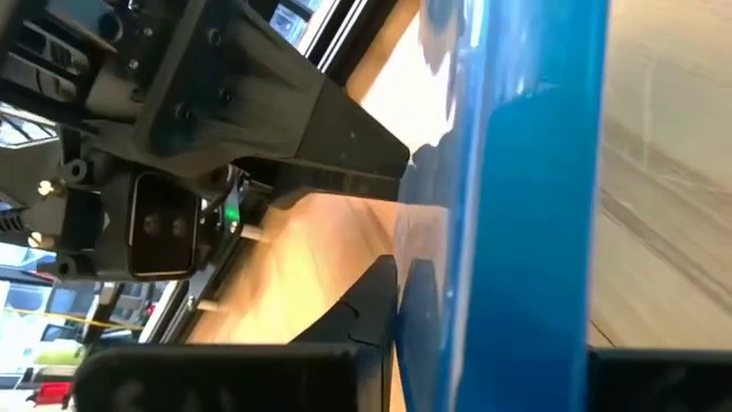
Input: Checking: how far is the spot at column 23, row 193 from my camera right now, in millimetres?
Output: 164mm
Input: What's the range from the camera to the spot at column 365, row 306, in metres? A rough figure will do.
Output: 0.07m
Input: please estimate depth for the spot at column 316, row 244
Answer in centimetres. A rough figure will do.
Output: 27cm
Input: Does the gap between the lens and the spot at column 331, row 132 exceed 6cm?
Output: yes
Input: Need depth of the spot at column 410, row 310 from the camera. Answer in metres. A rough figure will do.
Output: 0.08m
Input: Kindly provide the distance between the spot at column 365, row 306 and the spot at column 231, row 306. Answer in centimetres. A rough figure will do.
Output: 33cm
